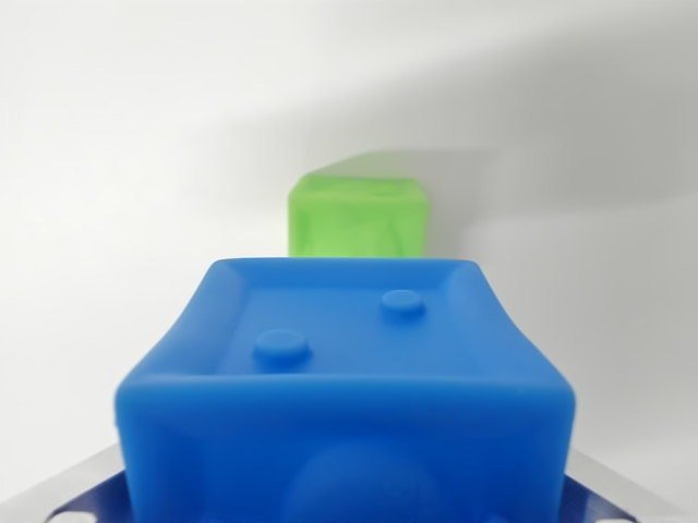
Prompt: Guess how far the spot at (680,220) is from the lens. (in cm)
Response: 25.9cm.

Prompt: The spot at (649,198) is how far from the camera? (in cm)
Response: 25.6cm.

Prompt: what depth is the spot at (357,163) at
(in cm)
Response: 25.3cm.

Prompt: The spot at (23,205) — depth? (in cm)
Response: 26.0cm.

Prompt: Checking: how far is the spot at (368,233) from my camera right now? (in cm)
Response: 20.9cm.

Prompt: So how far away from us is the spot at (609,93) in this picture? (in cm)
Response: 24.4cm.

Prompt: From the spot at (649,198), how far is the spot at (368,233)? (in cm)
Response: 14.0cm.

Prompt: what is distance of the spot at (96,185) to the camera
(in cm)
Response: 25.8cm.

